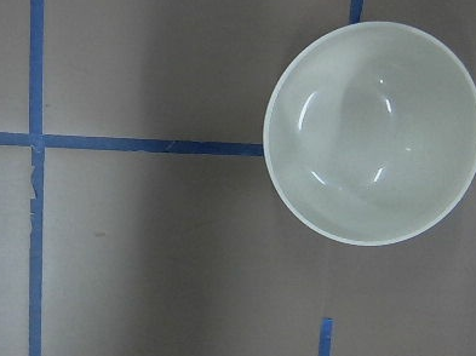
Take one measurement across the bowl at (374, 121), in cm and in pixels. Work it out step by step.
Actual span: about 15.9 cm
Edge pixels: (373, 22), (373, 245)
Apparent span = 245 - 22 = 223 px
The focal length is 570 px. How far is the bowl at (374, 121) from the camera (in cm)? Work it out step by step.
Distance from the camera = focal length * actual span / apparent span = 570 * 15.9 / 223 = 40.6 cm
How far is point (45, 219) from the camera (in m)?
0.456
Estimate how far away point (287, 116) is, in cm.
43.3
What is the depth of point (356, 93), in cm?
44.2
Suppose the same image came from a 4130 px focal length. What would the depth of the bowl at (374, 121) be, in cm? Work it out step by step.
Distance from the camera = focal length * actual span / apparent span = 4130 * 15.9 / 223 = 294.5 cm
